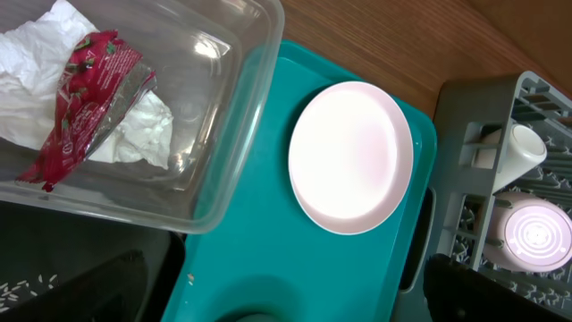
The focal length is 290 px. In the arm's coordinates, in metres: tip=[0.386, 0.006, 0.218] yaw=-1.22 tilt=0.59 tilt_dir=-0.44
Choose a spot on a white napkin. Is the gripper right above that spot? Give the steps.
White napkin: pixel (37, 46)
Going straight down, the gripper lands at: (211, 198)
Error right in the image ≈ -0.115 m
Error up in the image ≈ 0.112 m
Image right, in the arm's axes = (cos(yaw), sin(yaw)) = (cos(-1.22), sin(-1.22)) = (0.344, -0.939)
Image up, in the arm's axes = (-sin(yaw), cos(yaw)) = (0.939, 0.344)
Move = error right × image right + error up × image up = -0.115 × (0.344, -0.939) + 0.112 × (0.939, 0.344) = (0.066, 0.147) m
Goal = tip + move = (0.386, 0.006) + (0.066, 0.147) = (0.452, 0.153) m
Distance to move = √(0.066² + 0.147²) = 0.161 m
Lined up (within 0.02 m)? 0.161 ≥ 0.02, so no
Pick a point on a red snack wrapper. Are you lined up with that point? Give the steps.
Red snack wrapper: pixel (105, 80)
Going straight down, the gripper lands at: (211, 198)
Error right in the image ≈ -0.068 m
Error up in the image ≈ 0.087 m
Image right, in the arm's axes = (cos(yaw), sin(yaw)) = (cos(-1.22), sin(-1.22)) = (0.344, -0.939)
Image up, in the arm's axes = (-sin(yaw), cos(yaw)) = (0.939, 0.344)
Move = error right × image right + error up × image up = -0.068 × (0.344, -0.939) + 0.087 × (0.939, 0.344) = (0.058, 0.094) m
Goal = tip + move = (0.386, 0.006) + (0.058, 0.094) = (0.444, 0.100) m
Distance to move = √(0.058² + 0.094²) = 0.110 m
Lined up (within 0.02 m)? 0.110 ≥ 0.02, so no
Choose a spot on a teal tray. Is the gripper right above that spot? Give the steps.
Teal tray: pixel (273, 266)
Going straight down, the gripper lands at: (211, 198)
Error right in the image ≈ 0.091 m
Error up in the image ≈ -0.105 m
Image right, in the arm's axes = (cos(yaw), sin(yaw)) = (cos(-1.22), sin(-1.22)) = (0.344, -0.939)
Image up, in the arm's axes = (-sin(yaw), cos(yaw)) = (0.939, 0.344)
Move = error right × image right + error up × image up = 0.091 × (0.344, -0.939) + (-0.105) × (0.939, 0.344) = (-0.067, -0.122) m
Goal = tip + move = (0.386, 0.006) + (-0.067, -0.122) = (0.319, -0.116) m
Distance to move = √((-0.067)² + (-0.122)²) = 0.139 m
Lined up (within 0.02 m)? 0.139 ≥ 0.02, so no
